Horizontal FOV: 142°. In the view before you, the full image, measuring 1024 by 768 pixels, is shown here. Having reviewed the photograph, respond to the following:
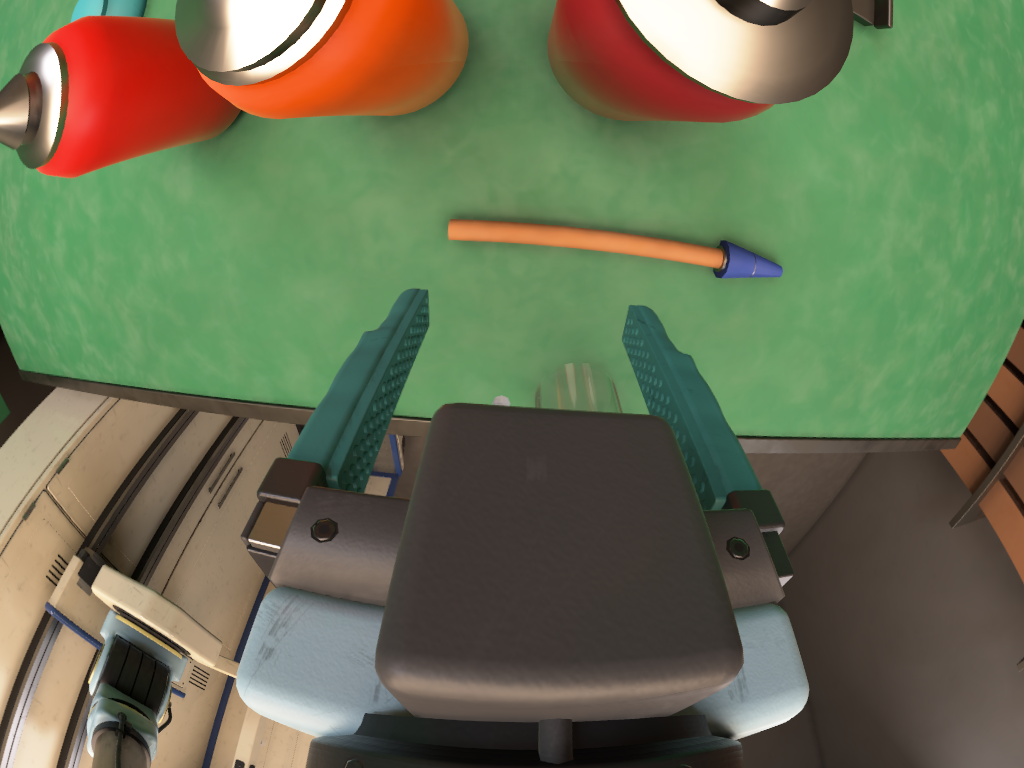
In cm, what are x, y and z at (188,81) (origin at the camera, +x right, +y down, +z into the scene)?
(-19.9, -18.6, 14.8)

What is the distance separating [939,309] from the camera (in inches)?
11.44

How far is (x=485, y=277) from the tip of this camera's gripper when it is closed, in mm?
161

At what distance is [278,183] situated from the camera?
10.51 inches

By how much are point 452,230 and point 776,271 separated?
259 mm

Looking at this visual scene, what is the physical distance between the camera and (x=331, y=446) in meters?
0.085

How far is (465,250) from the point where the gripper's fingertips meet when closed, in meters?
0.160

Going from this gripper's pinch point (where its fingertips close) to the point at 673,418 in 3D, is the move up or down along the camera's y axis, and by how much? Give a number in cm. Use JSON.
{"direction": "down", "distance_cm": 3.8}

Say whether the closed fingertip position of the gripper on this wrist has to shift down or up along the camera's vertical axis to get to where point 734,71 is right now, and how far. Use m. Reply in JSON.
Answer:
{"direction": "up", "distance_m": 0.059}

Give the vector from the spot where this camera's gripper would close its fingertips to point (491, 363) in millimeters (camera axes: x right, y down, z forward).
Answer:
(-25, 11, 196)

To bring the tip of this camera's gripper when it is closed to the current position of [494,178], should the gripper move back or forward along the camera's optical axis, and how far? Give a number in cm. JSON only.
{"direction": "forward", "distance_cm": 10.4}

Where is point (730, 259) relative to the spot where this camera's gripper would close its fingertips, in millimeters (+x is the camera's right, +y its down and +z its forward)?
(158, -65, 105)

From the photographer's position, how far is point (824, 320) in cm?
31.7

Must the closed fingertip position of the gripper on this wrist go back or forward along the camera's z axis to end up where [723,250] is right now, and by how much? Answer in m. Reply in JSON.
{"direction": "forward", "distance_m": 0.112}

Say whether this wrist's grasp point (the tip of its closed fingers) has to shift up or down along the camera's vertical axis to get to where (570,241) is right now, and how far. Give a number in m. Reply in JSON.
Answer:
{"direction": "up", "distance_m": 0.073}

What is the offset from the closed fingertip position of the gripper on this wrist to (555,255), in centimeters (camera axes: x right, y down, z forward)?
(2.7, -6.9, 13.7)

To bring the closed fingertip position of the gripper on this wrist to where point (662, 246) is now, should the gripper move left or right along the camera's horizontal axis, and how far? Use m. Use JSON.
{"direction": "right", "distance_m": 0.104}

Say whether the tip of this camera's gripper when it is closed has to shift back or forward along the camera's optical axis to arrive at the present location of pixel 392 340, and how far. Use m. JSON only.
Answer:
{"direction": "back", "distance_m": 0.040}
